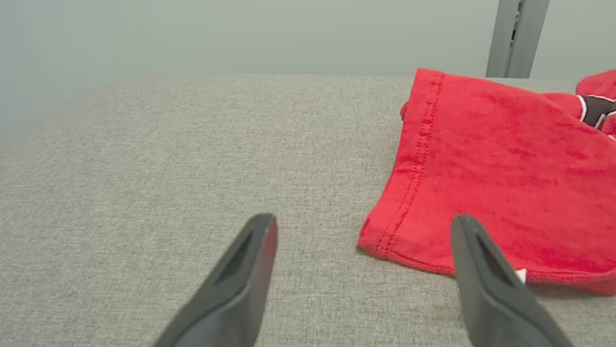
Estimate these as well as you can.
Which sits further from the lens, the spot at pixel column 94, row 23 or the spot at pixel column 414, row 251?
Between the spot at pixel column 414, row 251 and the spot at pixel column 94, row 23, the more distant from the lens is the spot at pixel column 94, row 23.
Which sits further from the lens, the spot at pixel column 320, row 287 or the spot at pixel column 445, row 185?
Between the spot at pixel column 445, row 185 and the spot at pixel column 320, row 287, the more distant from the lens is the spot at pixel column 445, row 185.
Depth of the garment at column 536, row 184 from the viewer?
The garment at column 536, row 184 sits 221 millimetres from the camera.
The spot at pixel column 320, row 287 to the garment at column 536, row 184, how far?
The Euclidean distance from the spot at pixel column 320, row 287 to the garment at column 536, row 184 measures 128 millimetres.
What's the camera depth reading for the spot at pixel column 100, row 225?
The distance between the lens and the spot at pixel column 100, row 225 is 260 millimetres.
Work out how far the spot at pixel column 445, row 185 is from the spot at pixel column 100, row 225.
distance from the spot at pixel column 445, row 185 to the spot at pixel column 100, row 225 is roughly 201 millimetres
